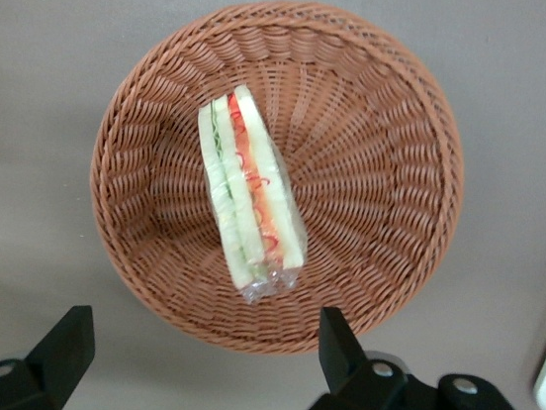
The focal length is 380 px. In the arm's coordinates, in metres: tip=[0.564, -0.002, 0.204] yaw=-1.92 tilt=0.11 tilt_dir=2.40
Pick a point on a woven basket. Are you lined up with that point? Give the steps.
Woven basket: at (357, 114)
Where the gripper would land: (224, 230)
Offset right in the image ≈ 0.106 m
Offset up in the image ≈ 0.067 m
Image right, in the arm's axes = (cos(yaw), sin(yaw)) = (cos(-1.92), sin(-1.92)) = (-0.342, -0.940)
Image up, in the arm's axes = (-sin(yaw), cos(yaw)) = (0.940, -0.342)
Move = offset right * image right + offset up * image up = 0.106 * (-0.342, -0.940) + 0.067 * (0.940, -0.342) = (0.027, -0.123) m
Target = tip + move = (0.564, -0.002) + (0.027, -0.123) = (0.591, -0.125) m
Length of the move = sqrt(0.027^2 + (-0.123)^2) = 0.126 m
Lined up (within 0.02 m)? 0.126 >= 0.02, so no
